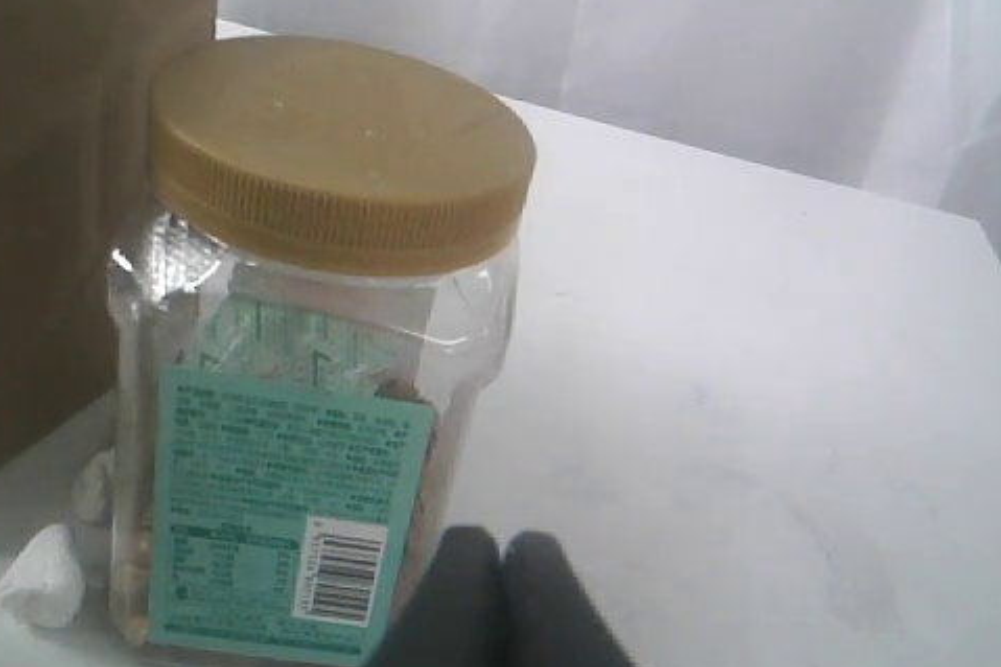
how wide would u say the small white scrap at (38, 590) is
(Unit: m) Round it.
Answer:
0.02 metres.
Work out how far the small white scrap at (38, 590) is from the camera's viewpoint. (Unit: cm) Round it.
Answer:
29 centimetres.
